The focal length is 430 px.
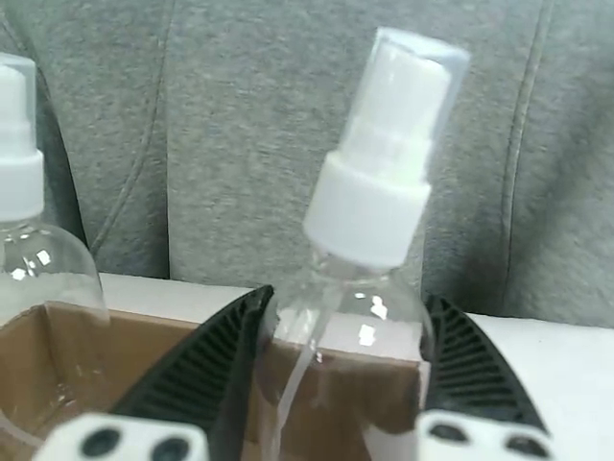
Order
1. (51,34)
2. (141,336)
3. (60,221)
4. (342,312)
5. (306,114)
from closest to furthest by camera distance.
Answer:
(342,312)
(141,336)
(306,114)
(51,34)
(60,221)

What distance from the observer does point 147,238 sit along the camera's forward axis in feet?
1.012

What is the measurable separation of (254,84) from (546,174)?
167 millimetres

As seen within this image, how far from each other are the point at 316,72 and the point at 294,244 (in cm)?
9.8

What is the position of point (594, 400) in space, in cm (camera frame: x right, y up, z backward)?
(12.9, -7.9, -20.1)

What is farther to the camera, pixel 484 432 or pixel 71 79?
pixel 71 79

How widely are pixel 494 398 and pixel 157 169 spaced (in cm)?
25.3

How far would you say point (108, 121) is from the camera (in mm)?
280

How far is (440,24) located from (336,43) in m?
0.050

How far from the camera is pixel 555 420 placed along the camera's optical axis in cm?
19.1

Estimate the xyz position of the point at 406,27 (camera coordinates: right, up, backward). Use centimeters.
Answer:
(4.3, 9.6, -20.5)

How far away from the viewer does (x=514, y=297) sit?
0.870 ft

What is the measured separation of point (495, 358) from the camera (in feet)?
0.307

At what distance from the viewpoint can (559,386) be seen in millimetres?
208

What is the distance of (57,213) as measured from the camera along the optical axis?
0.326 m

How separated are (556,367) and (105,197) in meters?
0.298

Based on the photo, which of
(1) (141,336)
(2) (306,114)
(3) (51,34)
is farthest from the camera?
(3) (51,34)

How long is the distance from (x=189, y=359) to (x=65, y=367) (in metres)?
0.109

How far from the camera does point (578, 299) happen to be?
9.56 inches

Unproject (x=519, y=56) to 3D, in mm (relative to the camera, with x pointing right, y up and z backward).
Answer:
(100, 85, -212)

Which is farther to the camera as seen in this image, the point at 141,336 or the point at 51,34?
the point at 51,34

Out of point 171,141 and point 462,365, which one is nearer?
point 462,365

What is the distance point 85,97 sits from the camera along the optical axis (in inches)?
10.96
